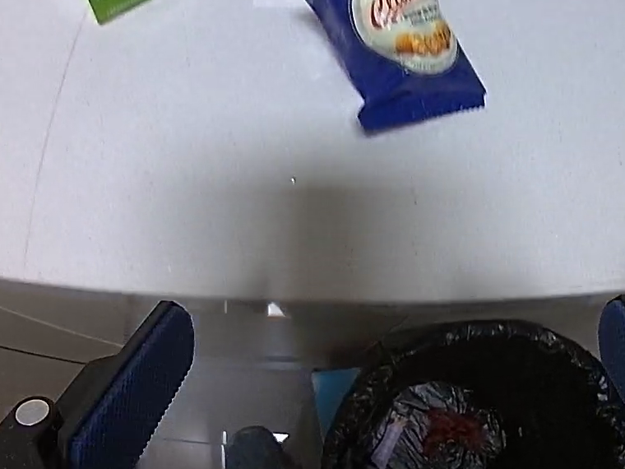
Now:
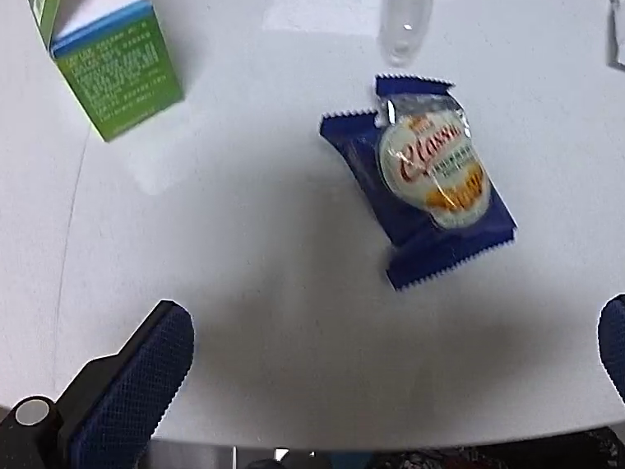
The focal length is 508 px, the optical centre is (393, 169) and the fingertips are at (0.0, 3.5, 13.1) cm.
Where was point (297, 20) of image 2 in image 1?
out of view
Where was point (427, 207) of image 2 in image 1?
[396, 55]
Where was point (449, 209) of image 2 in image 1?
[417, 53]
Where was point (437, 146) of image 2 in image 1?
out of view
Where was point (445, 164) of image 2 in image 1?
[413, 15]
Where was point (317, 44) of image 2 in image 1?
out of view
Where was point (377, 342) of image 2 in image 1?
[350, 192]
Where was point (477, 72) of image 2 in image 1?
out of view
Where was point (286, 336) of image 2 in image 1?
[261, 186]
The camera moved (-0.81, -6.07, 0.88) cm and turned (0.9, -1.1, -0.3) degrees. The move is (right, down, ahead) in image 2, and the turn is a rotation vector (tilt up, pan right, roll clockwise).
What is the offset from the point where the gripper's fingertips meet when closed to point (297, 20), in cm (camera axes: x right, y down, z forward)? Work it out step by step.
Match in image 1: out of view, so can't triangulate
Depth by eye ≈ 27.5 cm
Right of the camera ≈ -5.4 cm
Down from the camera ≈ -8.4 cm
From the fingertips = (right, down, depth) - fingertips = (-5.4, -8.4, 27.5) - (0.0, 3.5, 13.1) = (-5.4, -11.9, 14.4) cm
Between the fingers? no
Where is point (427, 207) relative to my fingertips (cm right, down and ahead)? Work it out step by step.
Match in image 1: (396, 55)
Lens distortion: small
Without the rotation = (396, 55) rotated by (-0.9, 1.1, 0.3) degrees = (406, 63)
Shift in y = 63 - 207 = -144 px
Pixels from centre = 63 - 169 = -106 px
Depth = (focal length * move down - pixels from centre * move ahead) / shift = (508 * (-6.07) - (-106) * 0.88) / (-144) = (-3083.56 - (-93.28)) / (-144) = -2990.28 / (-144) = 20.8 cm
Right of the camera = (x - centre x) * depth / focal length = (427 - 393) * 20.8 / 508 = 1.4 cm
Down from the camera = (y - centre y) * depth / focal length = (207 - 169) * 20.8 / 508 = 1.6 cm
From the fingertips = (right, down, depth) - fingertips = (1.4, 1.6, 20.8) - (0.0, 3.5, 13.1) = (1.4, -1.9, 7.7) cm
Between the fingers? no
